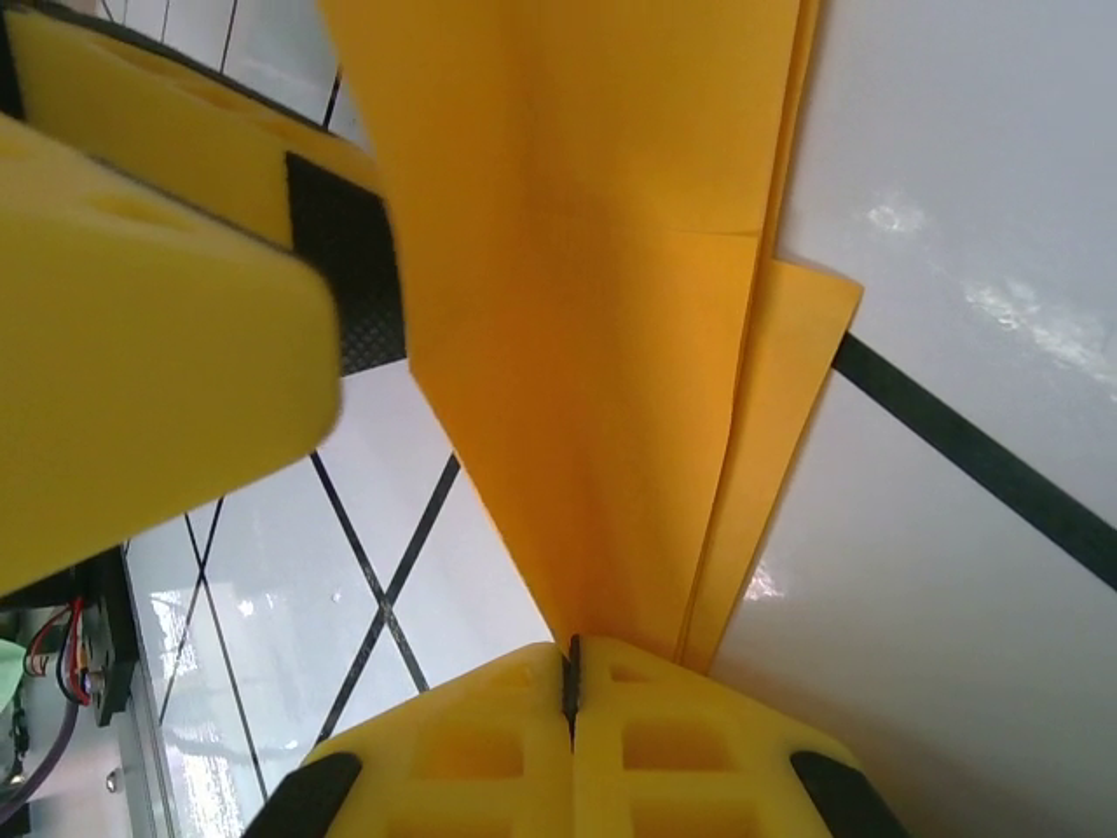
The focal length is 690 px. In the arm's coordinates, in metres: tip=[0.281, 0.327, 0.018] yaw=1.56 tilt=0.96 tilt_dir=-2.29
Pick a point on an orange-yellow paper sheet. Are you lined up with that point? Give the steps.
Orange-yellow paper sheet: at (583, 152)
Where the gripper would land if lowered vertically: (615, 669)
Gap right in the picture ~ 0.007 m (measured in the arm's xy plane; from this camera angle, the point appears left of the landing spot)
Gap up in the picture ~ 0.071 m
Picture right, in the arm's axes = (cos(yaw), sin(yaw)) = (cos(1.56), sin(1.56)) = (0.011, 1.000)
Picture up, in the arm's axes = (-sin(yaw), cos(yaw)) = (-1.000, 0.011)
Move = gap right * picture right + gap up * picture up = 0.007 * (0.011, 1.000) + 0.071 * (-1.000, 0.011) = (-0.071, 0.008) m
Goal = tip + move = (0.281, 0.327) + (-0.071, 0.008) = (0.210, 0.335) m
Distance to move = sqrt((-0.071)**2 + 0.008**2) = 0.071 m
Lined up (within 0.02 m)? 0.071 >= 0.02, so no
